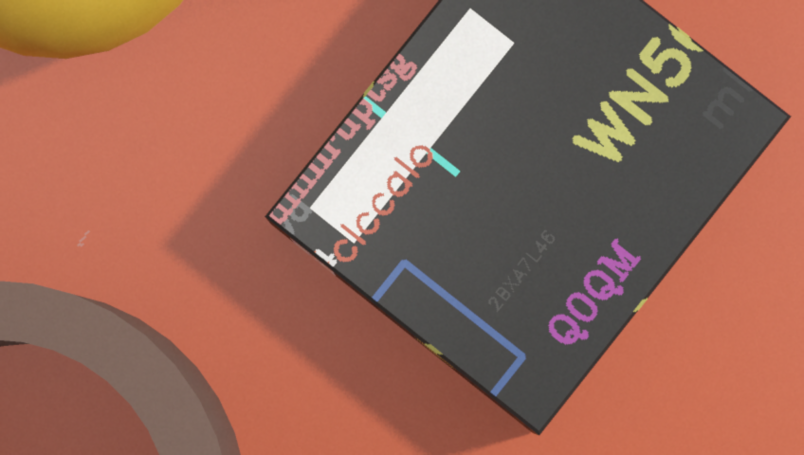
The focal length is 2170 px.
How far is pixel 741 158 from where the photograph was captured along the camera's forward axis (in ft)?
1.57

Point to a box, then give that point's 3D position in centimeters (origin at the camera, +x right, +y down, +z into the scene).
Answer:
(527,184), at (2.8, -1.0, 47.8)

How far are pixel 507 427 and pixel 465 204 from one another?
0.189ft

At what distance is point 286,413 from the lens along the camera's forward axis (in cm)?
50.2

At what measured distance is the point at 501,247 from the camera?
1.566ft

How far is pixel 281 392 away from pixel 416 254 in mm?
51

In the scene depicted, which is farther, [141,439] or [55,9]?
[141,439]

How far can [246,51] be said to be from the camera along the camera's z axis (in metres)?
0.51

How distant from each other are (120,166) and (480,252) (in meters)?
0.09

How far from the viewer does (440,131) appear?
47.9 centimetres

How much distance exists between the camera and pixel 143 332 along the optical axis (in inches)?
18.18

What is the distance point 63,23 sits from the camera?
458mm

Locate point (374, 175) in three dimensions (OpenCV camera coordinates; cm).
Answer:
(-0.6, -1.1, 47.8)

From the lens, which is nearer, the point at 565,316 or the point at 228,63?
the point at 565,316

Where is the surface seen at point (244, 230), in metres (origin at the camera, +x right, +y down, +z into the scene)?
(-0.037, 0.001, 0.505)

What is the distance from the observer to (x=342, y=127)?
47.9cm

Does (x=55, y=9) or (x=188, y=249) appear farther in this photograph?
(x=188, y=249)
